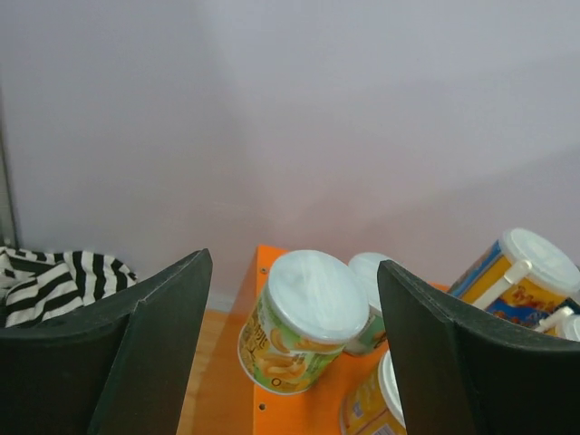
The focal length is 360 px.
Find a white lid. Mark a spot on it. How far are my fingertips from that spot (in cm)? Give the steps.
Where the fingertips would meet: pixel (293, 264), depth ≈ 14.9 cm
White lid: pixel (317, 296), depth ≈ 23.8 cm
Forward = object depth − fingertip depth = 23.8 − 14.9 = 8.9 cm
Right of the fingertips ≈ 1.6 cm
Down from the fingertips ≈ 3.2 cm
Straight-line distance = √(forward² + right² + down²) = √(8.9² + 1.6² + 3.2²) = 9.6 cm
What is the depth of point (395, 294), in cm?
12.3
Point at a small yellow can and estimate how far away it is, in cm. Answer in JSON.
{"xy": [522, 276], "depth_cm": 26.3}
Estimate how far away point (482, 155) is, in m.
0.54
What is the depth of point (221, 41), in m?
0.44
